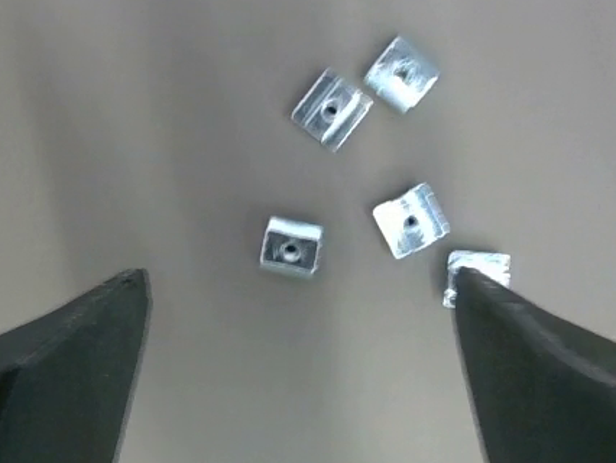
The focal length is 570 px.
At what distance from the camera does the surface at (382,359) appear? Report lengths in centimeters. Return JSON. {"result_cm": 21}
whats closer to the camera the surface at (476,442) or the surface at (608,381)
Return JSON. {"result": "surface at (608,381)"}
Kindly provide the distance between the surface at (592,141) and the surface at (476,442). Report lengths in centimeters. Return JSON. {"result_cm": 12}
